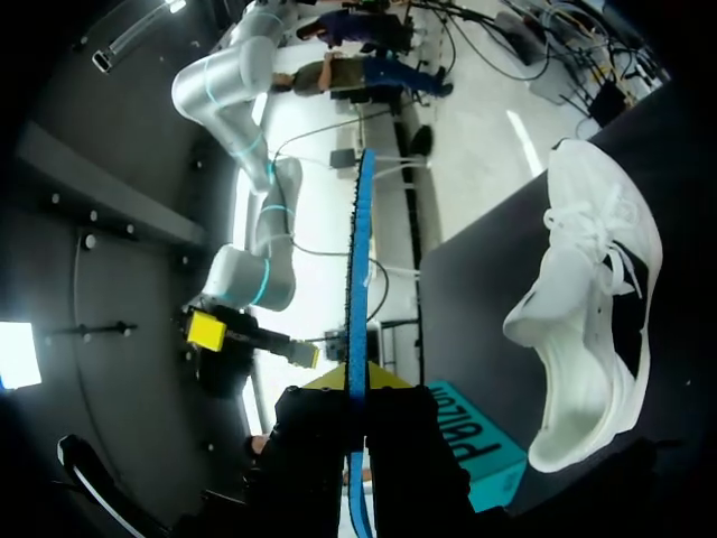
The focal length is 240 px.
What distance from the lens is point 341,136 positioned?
11.216 ft

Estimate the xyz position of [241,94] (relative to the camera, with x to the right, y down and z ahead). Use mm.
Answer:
(-199, -308, 281)

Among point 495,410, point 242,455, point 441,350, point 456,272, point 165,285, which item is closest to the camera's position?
point 495,410

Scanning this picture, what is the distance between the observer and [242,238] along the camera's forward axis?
297.2 cm

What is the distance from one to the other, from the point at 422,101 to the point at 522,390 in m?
3.265

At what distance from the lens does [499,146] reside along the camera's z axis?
1.257 metres

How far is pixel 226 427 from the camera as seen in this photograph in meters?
2.599

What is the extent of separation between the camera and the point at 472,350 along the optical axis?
0.455m

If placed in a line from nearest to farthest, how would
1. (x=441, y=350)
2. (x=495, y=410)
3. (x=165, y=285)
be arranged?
(x=495, y=410)
(x=441, y=350)
(x=165, y=285)

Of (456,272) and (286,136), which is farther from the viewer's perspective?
(286,136)

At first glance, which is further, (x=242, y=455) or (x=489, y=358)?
(x=242, y=455)

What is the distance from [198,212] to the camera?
9.155 feet

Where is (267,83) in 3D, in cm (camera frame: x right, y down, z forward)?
(-15.9, -33.5, 29.1)

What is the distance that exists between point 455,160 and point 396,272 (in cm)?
165.6

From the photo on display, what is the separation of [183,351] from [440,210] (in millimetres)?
3606

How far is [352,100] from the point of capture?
2.413 metres

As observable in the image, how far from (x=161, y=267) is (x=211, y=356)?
2838mm

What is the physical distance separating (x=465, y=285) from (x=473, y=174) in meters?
1.660

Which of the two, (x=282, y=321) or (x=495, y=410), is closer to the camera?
(x=495, y=410)

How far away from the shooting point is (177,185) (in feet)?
7.605

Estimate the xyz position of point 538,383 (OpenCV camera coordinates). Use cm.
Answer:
(25.5, 15.4, 23.5)

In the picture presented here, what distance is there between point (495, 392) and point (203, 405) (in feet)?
11.743

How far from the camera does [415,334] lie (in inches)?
120.22
